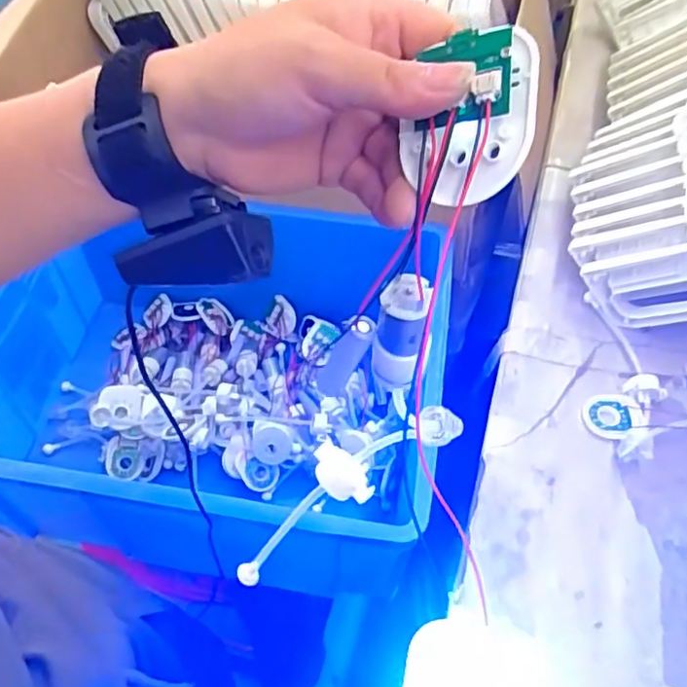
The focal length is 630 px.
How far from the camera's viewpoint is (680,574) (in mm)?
549

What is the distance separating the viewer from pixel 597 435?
0.616 metres

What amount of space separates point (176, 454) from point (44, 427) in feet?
0.647

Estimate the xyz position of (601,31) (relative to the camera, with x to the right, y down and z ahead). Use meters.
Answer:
(0.407, -0.491, 1.035)

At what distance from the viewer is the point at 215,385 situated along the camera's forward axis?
83.0cm

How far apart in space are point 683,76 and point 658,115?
0.079 metres

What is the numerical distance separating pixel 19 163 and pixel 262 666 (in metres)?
1.104

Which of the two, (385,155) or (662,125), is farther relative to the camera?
(662,125)

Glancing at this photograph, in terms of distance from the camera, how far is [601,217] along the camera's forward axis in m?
0.701

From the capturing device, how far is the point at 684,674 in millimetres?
502

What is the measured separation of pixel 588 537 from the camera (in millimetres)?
564

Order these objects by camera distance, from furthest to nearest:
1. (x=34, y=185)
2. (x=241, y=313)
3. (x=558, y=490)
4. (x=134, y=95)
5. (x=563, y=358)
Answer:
(x=241, y=313) > (x=563, y=358) > (x=558, y=490) > (x=34, y=185) > (x=134, y=95)

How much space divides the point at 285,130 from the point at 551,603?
462mm

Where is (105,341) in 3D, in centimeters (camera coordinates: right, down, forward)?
(-38.6, -0.3, 100.6)

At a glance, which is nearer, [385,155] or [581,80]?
[385,155]

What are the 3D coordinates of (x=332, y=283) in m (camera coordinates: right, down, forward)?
(-0.016, -0.083, 0.884)

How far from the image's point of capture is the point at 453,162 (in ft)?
0.738

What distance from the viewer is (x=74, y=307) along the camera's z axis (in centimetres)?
90.4

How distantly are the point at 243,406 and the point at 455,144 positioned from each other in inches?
24.18

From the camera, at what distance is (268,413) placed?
31.26 inches

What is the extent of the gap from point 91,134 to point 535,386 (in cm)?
51.5

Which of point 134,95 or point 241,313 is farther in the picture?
point 241,313

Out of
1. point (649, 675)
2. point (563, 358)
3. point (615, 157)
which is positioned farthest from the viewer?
point (615, 157)
